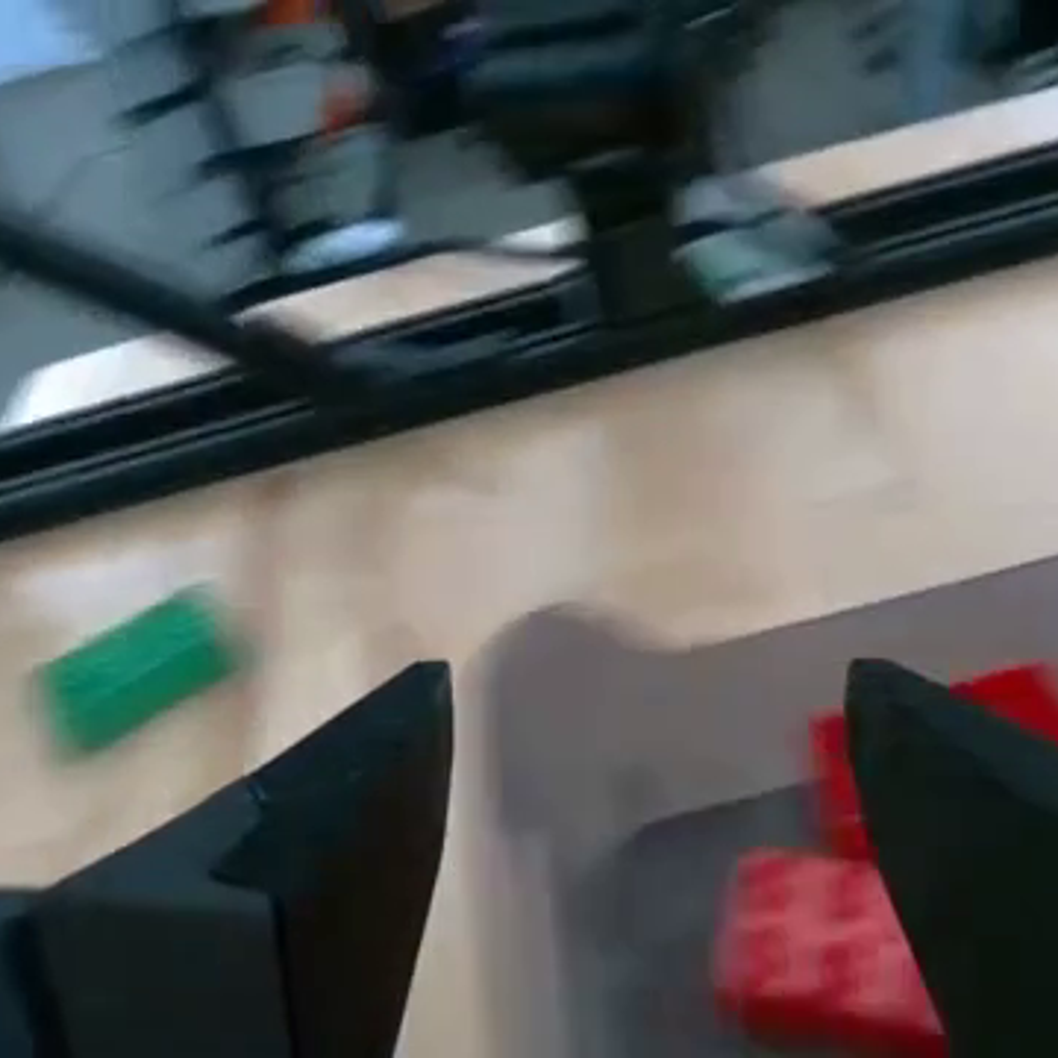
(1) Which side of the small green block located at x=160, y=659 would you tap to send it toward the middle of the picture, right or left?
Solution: left
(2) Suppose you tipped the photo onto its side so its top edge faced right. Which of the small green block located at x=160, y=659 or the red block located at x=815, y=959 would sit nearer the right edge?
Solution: the small green block
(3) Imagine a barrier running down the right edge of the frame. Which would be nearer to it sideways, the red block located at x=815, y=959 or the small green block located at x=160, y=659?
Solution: the red block
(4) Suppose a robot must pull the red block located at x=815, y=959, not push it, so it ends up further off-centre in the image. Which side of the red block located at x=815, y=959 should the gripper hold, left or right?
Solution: right
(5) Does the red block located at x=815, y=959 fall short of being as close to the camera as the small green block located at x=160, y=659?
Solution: no
